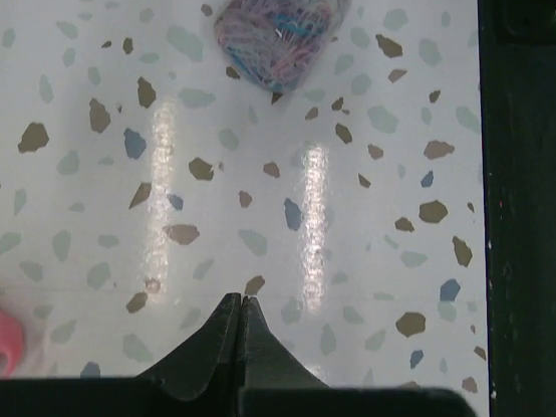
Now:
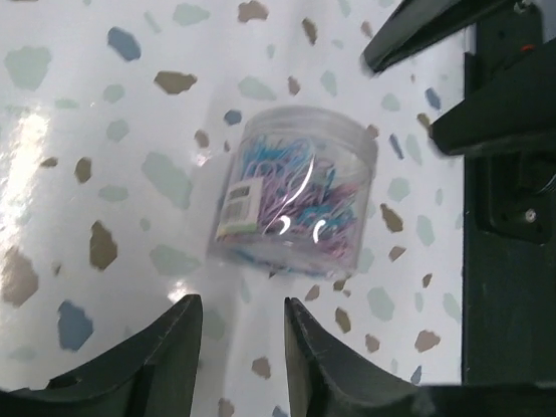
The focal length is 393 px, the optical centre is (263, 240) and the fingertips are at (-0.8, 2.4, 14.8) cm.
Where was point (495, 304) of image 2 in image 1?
[524, 113]
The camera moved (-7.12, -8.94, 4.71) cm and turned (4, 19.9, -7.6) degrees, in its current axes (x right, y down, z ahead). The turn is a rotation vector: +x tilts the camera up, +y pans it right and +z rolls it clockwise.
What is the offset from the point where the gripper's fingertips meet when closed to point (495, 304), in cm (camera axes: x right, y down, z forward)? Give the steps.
In image 1: (524, 113)
Lens distortion: small
Corrected for the turn = (524, 113) rotated by (-4, -19.9, 7.6) degrees = (366, 180)
Shift in x = 366 − 495 = -129 px
Pixels from centre = 366 − 263 = 103 px
Depth = (focal length × move right − pixels from centre × move ahead) / shift = (393 × (-7.12) − 103 × 4.71) / (-129) = (-2798.16 − 485.13) / (-129) = -3283.29 / (-129) = 25.5 cm
Right of the camera ≈ 15.3 cm
Down from the camera ≈ 4.2 cm
From the fingertips = (right, down, depth) − fingertips = (15.3, 4.2, 25.5) − (-0.8, 2.4, 14.8) = (16.1, 1.8, 10.7) cm
If I closed now, would that point be between the fingertips? no
